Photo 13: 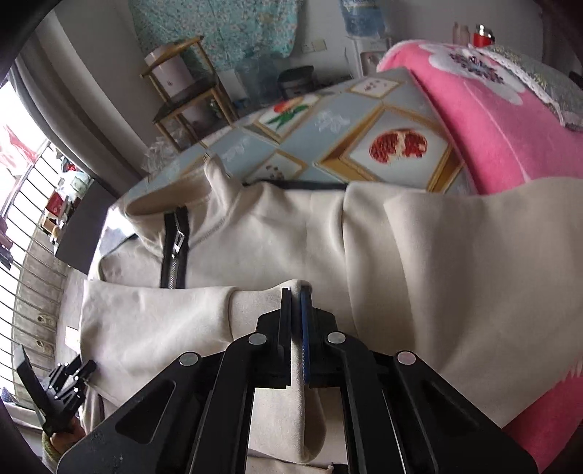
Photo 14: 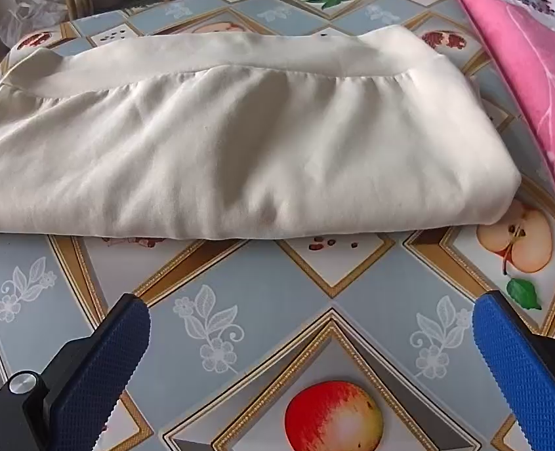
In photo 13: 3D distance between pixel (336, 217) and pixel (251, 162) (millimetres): 134
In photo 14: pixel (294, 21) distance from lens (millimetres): 482
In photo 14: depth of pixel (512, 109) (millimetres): 353
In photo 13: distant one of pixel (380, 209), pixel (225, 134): pixel (225, 134)
